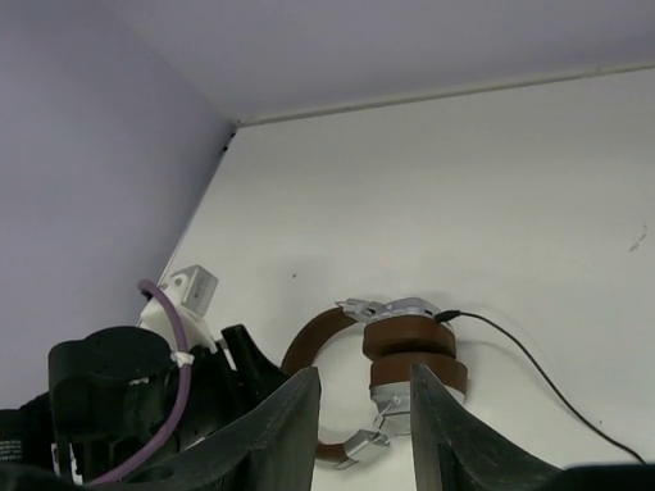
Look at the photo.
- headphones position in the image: (412, 353)
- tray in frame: no
